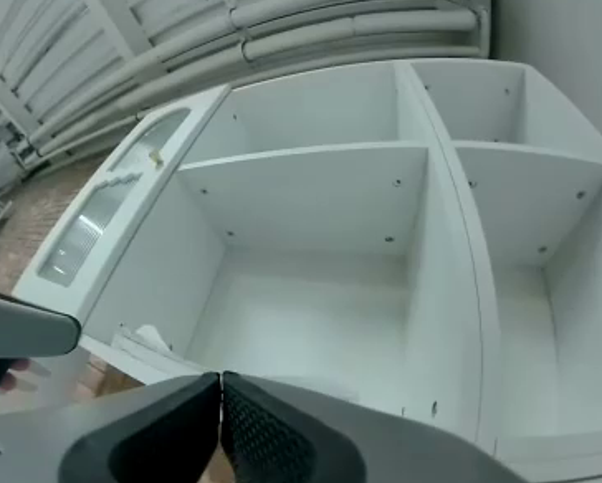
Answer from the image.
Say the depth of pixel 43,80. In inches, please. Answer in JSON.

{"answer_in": 49.1}

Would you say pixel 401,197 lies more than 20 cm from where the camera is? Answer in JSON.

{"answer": true}

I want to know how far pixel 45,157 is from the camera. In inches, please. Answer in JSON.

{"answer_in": 61.6}

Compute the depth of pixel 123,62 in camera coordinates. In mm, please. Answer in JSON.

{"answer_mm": 1263}

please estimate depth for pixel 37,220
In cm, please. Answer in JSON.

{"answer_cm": 113.1}

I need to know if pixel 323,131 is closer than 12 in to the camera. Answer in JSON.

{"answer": false}

